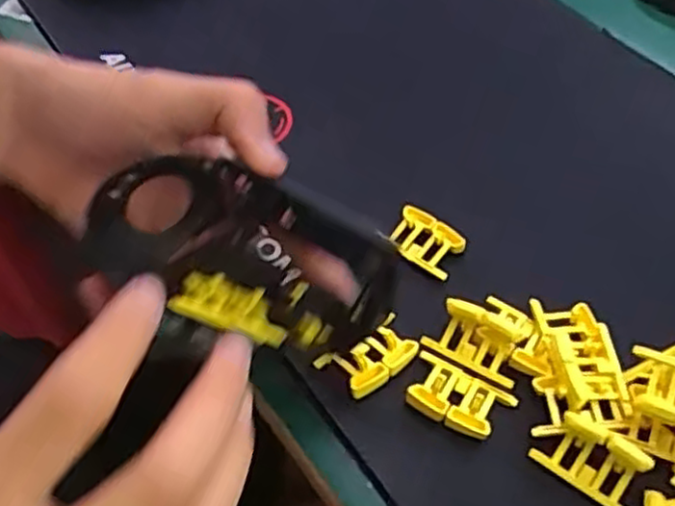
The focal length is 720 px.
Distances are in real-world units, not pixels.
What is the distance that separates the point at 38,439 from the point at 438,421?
0.535ft

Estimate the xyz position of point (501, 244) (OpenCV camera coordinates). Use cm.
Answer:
(13.6, -0.7, 59.8)

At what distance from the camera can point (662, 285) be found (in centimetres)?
52.5

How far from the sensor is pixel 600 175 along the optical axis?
0.52m

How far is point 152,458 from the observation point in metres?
0.20

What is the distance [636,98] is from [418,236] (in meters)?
0.20

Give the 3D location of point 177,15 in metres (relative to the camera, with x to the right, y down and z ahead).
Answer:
(-0.114, -0.169, 0.510)

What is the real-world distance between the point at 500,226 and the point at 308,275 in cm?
33.0

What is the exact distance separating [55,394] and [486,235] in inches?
18.00

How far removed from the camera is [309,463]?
29.9cm

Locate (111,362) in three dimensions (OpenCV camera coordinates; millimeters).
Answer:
(-63, 31, 201)

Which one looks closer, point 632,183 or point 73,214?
point 73,214

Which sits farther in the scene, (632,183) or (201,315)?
(632,183)

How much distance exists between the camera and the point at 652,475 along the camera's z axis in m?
0.28

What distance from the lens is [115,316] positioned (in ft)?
0.70

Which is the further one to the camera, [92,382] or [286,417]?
[286,417]

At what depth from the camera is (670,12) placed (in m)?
0.52

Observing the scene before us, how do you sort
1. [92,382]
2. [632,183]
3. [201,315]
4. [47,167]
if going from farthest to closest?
[632,183] → [47,167] → [201,315] → [92,382]

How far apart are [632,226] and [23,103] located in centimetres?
41.1

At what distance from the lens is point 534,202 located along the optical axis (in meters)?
0.56

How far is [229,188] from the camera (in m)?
0.28

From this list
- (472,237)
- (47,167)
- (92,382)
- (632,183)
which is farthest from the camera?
(472,237)

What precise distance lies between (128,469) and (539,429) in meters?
0.17
